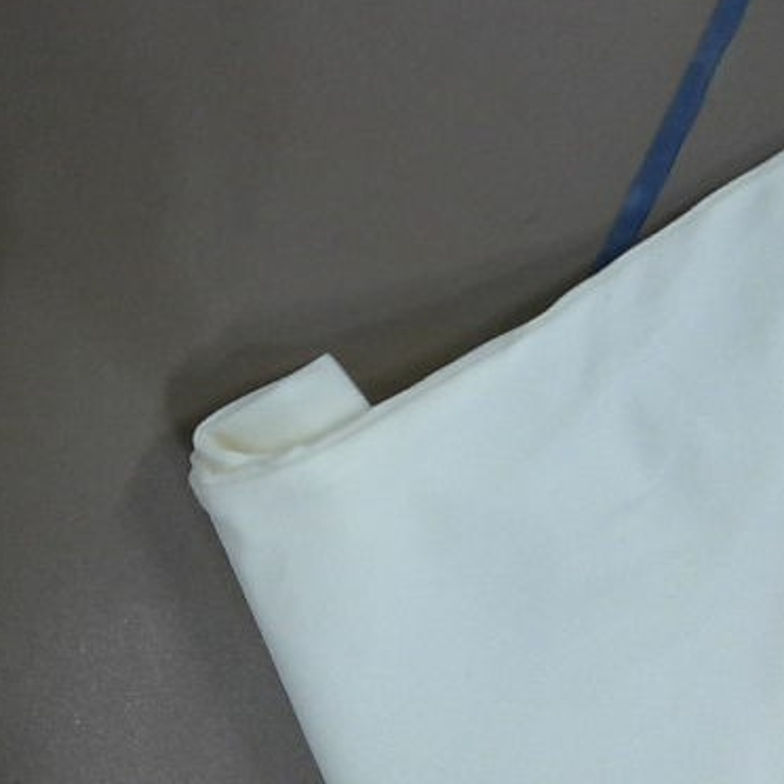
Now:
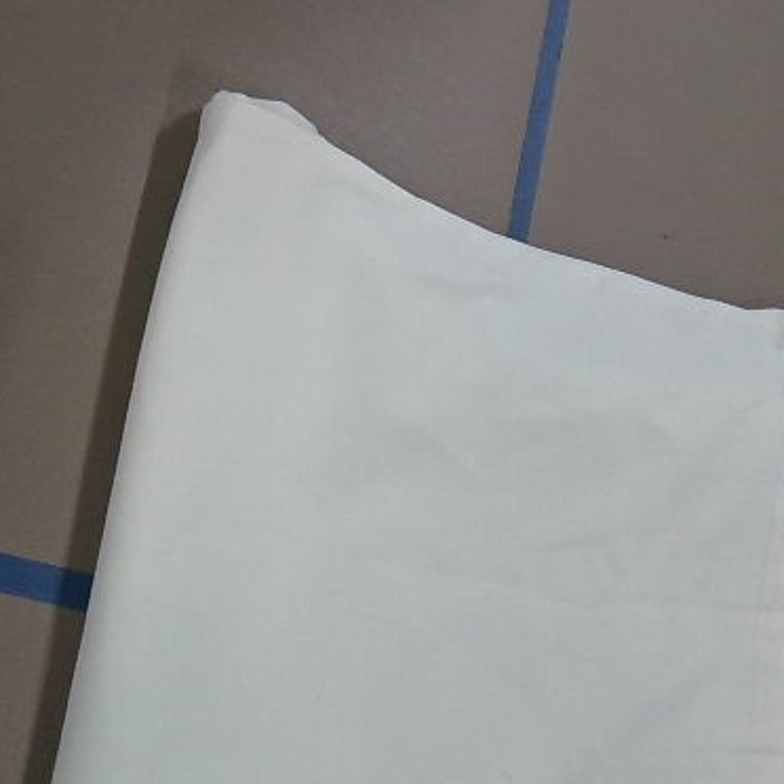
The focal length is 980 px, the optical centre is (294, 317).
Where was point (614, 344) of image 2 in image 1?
out of view
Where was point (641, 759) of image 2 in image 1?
out of view
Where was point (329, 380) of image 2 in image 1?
out of view
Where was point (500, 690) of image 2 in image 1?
out of view
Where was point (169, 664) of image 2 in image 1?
out of view
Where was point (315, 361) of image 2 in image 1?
out of view
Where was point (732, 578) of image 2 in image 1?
out of view
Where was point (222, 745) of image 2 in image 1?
out of view
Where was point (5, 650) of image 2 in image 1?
out of view
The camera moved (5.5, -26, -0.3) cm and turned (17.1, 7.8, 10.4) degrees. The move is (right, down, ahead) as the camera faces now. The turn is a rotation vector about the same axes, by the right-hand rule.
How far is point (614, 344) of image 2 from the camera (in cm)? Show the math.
Match in image 1: out of view, so can't triangulate
Estimated depth ≈ 37.9 cm
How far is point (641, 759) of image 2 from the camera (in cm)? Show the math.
Match in image 1: out of view, so can't triangulate
Estimated depth ≈ 34.8 cm
